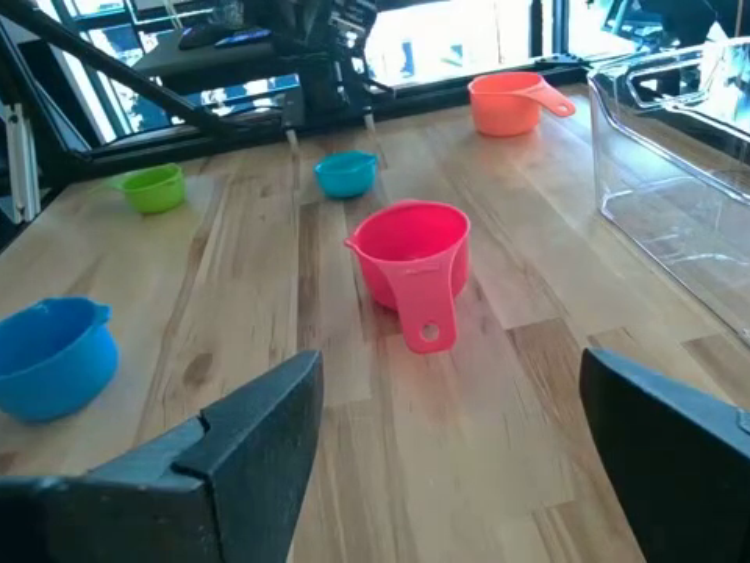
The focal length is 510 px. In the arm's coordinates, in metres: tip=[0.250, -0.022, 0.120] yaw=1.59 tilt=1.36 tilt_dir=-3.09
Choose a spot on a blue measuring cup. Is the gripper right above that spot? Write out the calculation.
Blue measuring cup: at (61, 366)
Going straight down, the gripper lands: below the image
Gap right in the image ≈ -0.227 m
Gap up in the image ≈ 0.134 m
Image right, in the arm's axes = (cos(yaw), sin(yaw)) = (cos(1.59), sin(1.59)) = (-0.019, 1.000)
Image up, in the arm's axes = (-sin(yaw), cos(yaw)) = (-1.000, -0.019)
Move = gap right * image right + gap up * image up = -0.227 * (-0.019, 1.000) + 0.134 * (-1.000, -0.019) = (-0.130, -0.230) m
New position = tip + move = (0.250, -0.022) + (-0.130, -0.230) = (0.120, -0.252) m
Distance to move = sqrt((-0.130)^2 + (-0.230)^2) = 0.264 m
Lined up (within 0.02 m)? 0.264 >= 0.02, so no
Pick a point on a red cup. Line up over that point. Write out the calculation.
Red cup: at (408, 243)
Going straight down, the gripper lands: below the image
Gap right in the image ≈ -0.027 m
Gap up in the image ≈ 0.252 m
Image right, in the arm's axes = (cos(yaw), sin(yaw)) = (cos(1.59), sin(1.59)) = (-0.019, 1.000)
Image up, in the arm's axes = (-sin(yaw), cos(yaw)) = (-1.000, -0.019)
Move = gap right * image right + gap up * image up = -0.027 * (-0.019, 1.000) + 0.252 * (-1.000, -0.019) = (-0.251, -0.032) m
New position = tip + move = (0.250, -0.022) + (-0.251, -0.032) = (-0.001, -0.054) m
Distance to move = sqrt((-0.251)^2 + (-0.032)^2) = 0.253 m
Lined up before moving (within 0.02 m)? 0.253 >= 0.02, so no
